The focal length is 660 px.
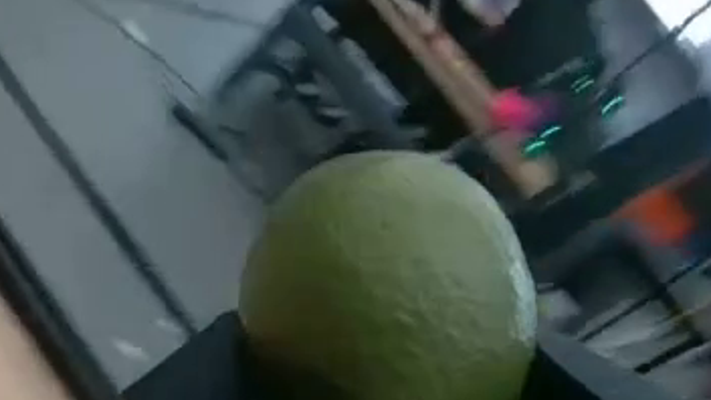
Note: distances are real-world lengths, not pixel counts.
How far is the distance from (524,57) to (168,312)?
211.1 centimetres

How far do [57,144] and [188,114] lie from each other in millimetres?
767

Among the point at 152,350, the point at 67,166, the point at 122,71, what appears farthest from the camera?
the point at 122,71

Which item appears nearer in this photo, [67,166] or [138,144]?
[67,166]

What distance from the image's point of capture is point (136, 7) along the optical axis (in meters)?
2.874

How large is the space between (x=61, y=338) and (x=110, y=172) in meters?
1.703

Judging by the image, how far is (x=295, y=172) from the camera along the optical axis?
9.609 feet

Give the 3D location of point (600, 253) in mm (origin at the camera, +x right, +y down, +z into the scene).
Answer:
(1077, 238, 2922)

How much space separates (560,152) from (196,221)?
1.649 metres

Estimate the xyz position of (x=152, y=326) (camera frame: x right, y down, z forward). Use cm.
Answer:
(-54.1, 33.6, 171.7)

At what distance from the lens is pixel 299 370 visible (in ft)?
0.306

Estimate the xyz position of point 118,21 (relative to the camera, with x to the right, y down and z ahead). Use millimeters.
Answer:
(-967, -724, 2665)

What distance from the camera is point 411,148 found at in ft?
8.406

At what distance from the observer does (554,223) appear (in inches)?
116.71

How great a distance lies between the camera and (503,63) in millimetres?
3168

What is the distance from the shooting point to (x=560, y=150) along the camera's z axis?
2954mm

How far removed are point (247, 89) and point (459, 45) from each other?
102.6 centimetres

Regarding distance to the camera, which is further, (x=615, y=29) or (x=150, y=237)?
(x=615, y=29)

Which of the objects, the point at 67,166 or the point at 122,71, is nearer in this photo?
the point at 67,166

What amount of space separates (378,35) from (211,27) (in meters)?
1.100

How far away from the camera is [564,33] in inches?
121.69

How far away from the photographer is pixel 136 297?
1.740 metres

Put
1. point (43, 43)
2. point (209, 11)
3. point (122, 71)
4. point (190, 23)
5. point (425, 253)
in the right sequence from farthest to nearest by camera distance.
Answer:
point (209, 11) > point (190, 23) > point (122, 71) > point (43, 43) > point (425, 253)
